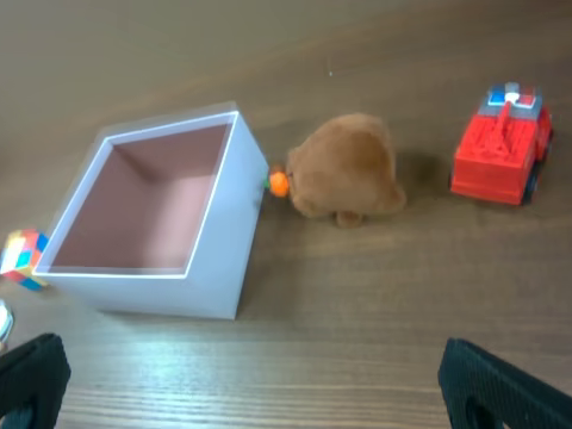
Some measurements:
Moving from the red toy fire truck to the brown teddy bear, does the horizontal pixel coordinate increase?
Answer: no
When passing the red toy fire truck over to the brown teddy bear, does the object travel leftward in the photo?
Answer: yes
